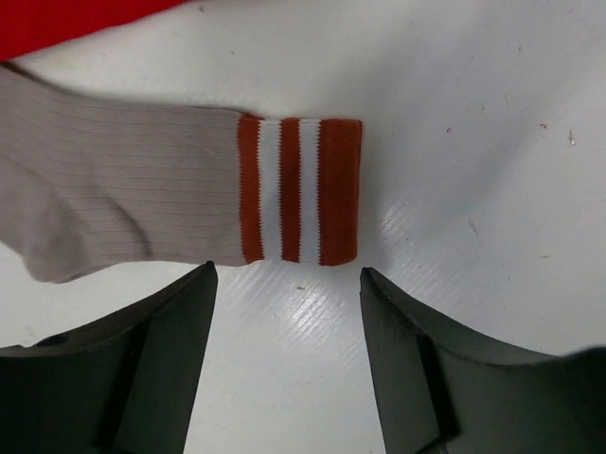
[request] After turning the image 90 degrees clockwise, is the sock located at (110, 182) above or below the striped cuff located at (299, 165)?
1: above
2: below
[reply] 1
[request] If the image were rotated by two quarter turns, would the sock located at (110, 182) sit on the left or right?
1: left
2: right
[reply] 2
